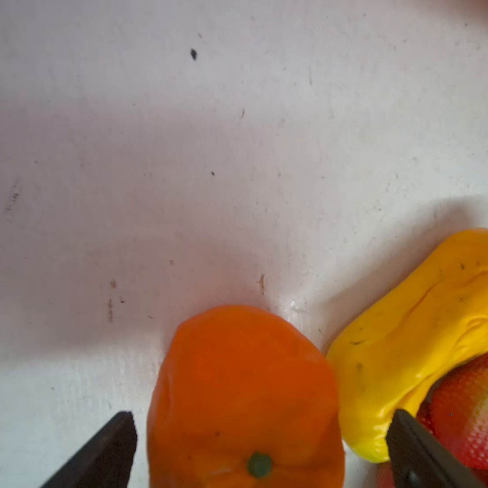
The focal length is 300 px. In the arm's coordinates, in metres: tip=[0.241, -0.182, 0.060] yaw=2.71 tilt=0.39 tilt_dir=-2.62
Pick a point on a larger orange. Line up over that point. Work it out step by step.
Larger orange: at (233, 369)
Going straight down, the gripper lands at: (253, 434)
Error right in the image ≈ -0.006 m
Error up in the image ≈ 0.019 m
Image right, in the arm's axes = (cos(yaw), sin(yaw)) = (cos(2.71), sin(2.71)) = (-0.908, 0.418)
Image up, in the arm's axes = (-sin(yaw), cos(yaw)) = (-0.418, -0.908)
Move = error right × image right + error up × image up = -0.006 × (-0.908, 0.418) + 0.019 × (-0.418, -0.908) = (-0.002, -0.020) m
New position = tip + move = (0.241, -0.182) + (-0.002, -0.020) = (0.239, -0.202) m
Distance to move = √((-0.002)² + (-0.020)²) = 0.02010 m
Lined up before moving (within 0.02 m)? 0.02010 ≥ 0.02, so no
